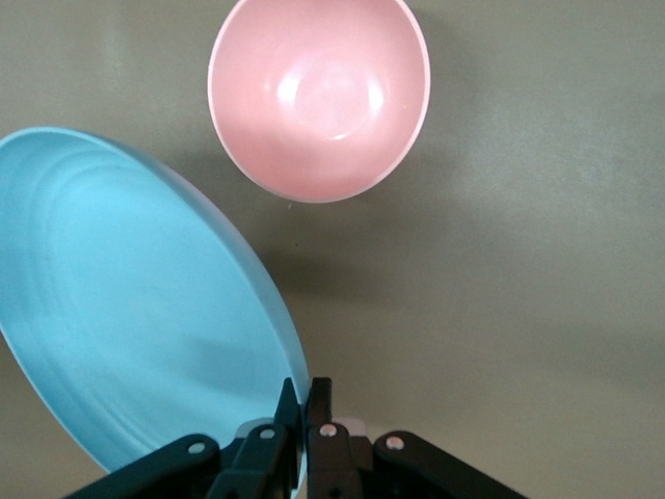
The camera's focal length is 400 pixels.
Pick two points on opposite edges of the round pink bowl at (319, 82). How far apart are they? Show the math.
Actual span ≈ 13.0 cm
Edge pixels: (209, 101), (427, 101)
Span in the image = 427 - 209 = 218 px
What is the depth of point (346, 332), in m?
0.324
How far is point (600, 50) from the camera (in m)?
0.249
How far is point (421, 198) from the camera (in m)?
0.291
